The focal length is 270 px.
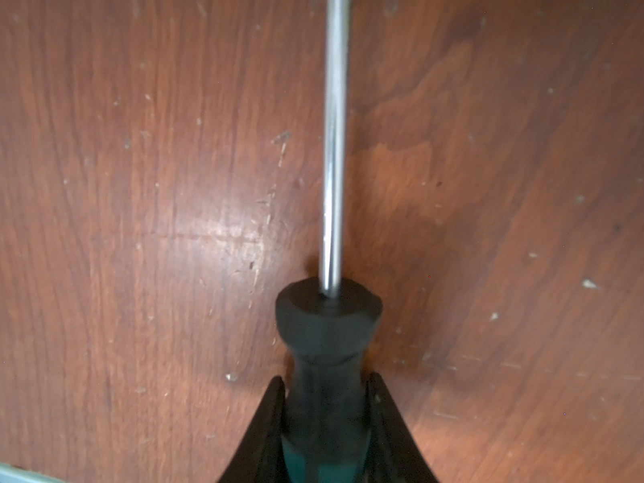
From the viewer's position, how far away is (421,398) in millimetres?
100

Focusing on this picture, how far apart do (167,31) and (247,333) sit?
0.088 m

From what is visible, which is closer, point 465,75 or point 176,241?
point 465,75

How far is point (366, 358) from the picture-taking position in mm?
97

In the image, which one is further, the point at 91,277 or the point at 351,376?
the point at 91,277

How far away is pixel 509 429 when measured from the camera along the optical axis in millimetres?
101

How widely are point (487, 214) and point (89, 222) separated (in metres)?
0.126

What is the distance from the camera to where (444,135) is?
0.073 meters

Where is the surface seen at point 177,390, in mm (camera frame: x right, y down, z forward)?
(-57, 55, 110)

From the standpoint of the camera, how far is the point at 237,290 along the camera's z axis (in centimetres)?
9.3

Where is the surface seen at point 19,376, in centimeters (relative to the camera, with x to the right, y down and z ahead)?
(-12.7, 5.3, 11.6)

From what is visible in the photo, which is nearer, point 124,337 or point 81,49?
point 81,49

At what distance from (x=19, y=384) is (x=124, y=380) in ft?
0.163

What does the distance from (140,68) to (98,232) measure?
51 millimetres

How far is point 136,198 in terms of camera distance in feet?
0.285

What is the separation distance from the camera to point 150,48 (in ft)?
0.240

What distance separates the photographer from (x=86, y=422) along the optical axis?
0.121 meters
